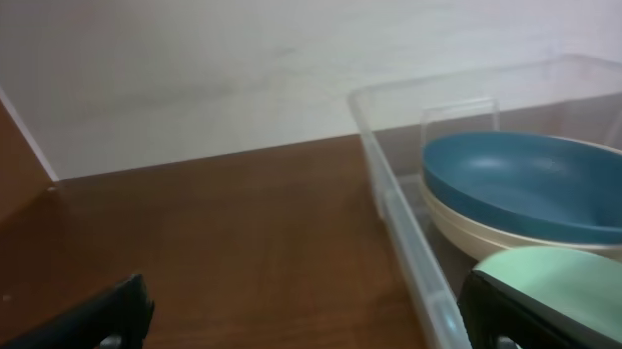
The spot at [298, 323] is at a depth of 288 millimetres.
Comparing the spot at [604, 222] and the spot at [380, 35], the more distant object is the spot at [380, 35].
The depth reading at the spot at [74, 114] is 605 millimetres.
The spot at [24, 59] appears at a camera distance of 559 millimetres.
